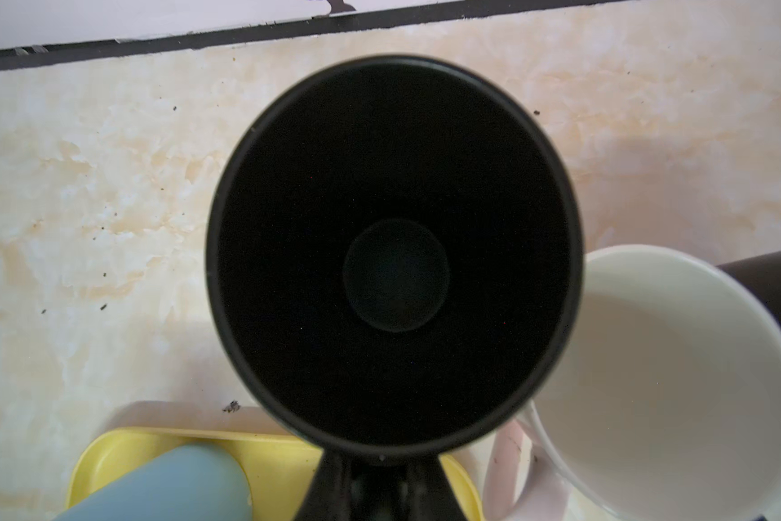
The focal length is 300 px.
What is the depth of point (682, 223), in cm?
20.0
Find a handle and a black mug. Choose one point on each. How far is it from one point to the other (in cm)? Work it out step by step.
Handle: pixel (535, 515), depth ~ 10.6 cm
Black mug: pixel (395, 257), depth ~ 15.9 cm
Difference across the image ~ 9.7 cm
Depth difference = 15.9 - 10.6 = 5.3 cm
Distance = sqrt(difference across the image**2 + depth difference**2) = sqrt(9.7**2 + 5.3**2) = 11.1 cm
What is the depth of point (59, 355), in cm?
23.9
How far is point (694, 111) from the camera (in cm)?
21.4
